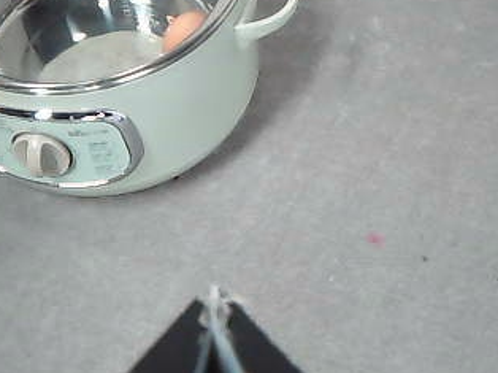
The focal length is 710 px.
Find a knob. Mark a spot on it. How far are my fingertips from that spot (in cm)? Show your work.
Where the fingertips would meet: pixel (219, 315), depth: about 13.4 cm
Knob: pixel (43, 156), depth: about 47.3 cm
Forward = object depth - fingertip depth = 47.3 - 13.4 = 33.9 cm
Right of the fingertips: about -11.7 cm
Down from the fingertips: about -4.0 cm
Straight-line distance = sqrt(forward^2 + right^2 + down^2) = sqrt(33.9^2 + (-11.7)^2 + (-4.0)^2) = 36.1 cm
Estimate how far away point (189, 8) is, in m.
0.587
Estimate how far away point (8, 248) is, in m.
0.530
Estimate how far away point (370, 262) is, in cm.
50.6
